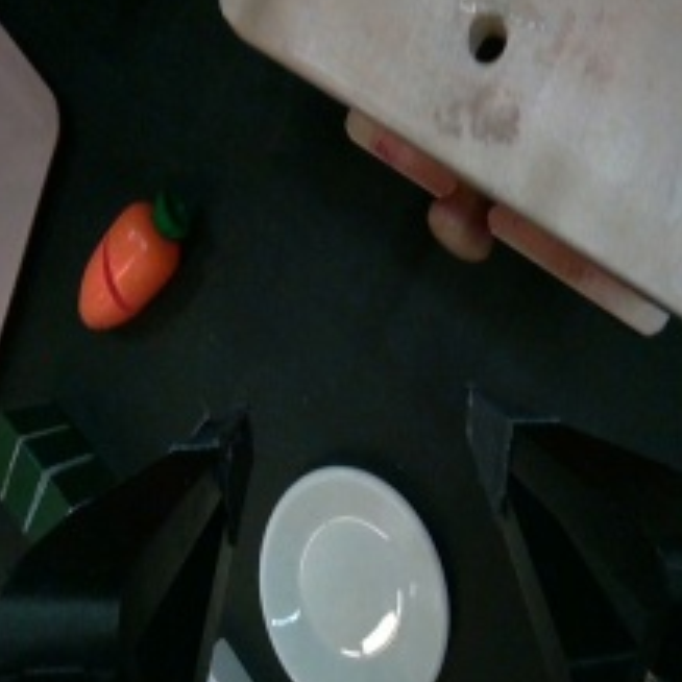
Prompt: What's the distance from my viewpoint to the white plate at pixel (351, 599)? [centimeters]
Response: 23.4 centimeters.

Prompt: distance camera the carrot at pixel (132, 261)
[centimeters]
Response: 24.8 centimeters.

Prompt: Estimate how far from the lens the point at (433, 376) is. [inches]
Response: 8.6 inches.

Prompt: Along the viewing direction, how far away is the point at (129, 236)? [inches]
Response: 9.7 inches.

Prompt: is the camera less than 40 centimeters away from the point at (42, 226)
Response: Yep.

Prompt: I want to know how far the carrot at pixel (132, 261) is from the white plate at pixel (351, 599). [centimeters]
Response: 16.6 centimeters.

